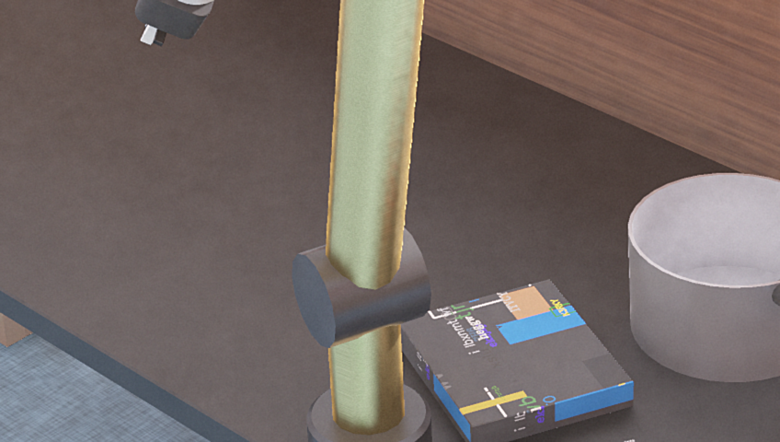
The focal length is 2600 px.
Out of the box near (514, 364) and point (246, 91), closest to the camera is the box near (514, 364).
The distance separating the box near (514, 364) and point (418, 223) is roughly 0.26 m.
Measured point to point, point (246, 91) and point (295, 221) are 0.24 m apart.
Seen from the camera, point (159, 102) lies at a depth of 2.52 m.
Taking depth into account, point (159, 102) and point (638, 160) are 0.47 m apart.
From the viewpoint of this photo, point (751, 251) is 2.23 m away.
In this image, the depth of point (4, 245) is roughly 2.32 m.
